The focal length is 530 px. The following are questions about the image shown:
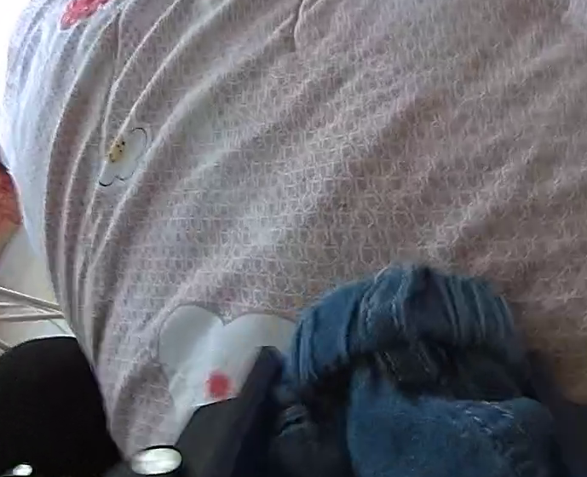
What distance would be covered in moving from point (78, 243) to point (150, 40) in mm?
104

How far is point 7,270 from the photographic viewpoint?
4.010 ft

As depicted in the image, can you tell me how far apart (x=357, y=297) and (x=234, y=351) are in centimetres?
6.6

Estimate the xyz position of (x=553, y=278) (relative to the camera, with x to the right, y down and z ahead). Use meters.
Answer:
(0.063, 0.010, 0.117)

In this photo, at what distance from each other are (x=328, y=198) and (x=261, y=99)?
5.6 cm

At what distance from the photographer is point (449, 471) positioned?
0.252 feet

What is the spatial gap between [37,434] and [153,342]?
0.086 metres

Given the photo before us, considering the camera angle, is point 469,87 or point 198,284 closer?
point 469,87

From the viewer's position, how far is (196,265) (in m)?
0.182

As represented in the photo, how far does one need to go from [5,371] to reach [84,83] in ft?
0.510

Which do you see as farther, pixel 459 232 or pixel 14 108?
pixel 14 108

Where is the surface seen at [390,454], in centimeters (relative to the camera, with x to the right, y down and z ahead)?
(1.6, 3.8, 8.5)

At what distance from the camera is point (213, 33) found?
0.219 meters

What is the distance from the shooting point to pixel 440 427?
0.082 meters

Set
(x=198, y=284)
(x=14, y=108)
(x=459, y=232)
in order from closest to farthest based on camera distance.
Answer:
(x=459, y=232) → (x=198, y=284) → (x=14, y=108)

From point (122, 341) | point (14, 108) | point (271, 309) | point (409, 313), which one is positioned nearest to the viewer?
point (409, 313)

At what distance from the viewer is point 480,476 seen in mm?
73

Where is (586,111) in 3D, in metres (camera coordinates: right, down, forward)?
(0.080, -0.036, 0.125)

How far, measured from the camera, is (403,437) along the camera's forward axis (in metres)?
0.085

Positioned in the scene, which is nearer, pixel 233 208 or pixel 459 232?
pixel 459 232

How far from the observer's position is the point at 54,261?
25.8 centimetres

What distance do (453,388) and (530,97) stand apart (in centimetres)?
9.0

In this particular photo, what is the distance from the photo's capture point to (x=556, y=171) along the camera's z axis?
124 millimetres
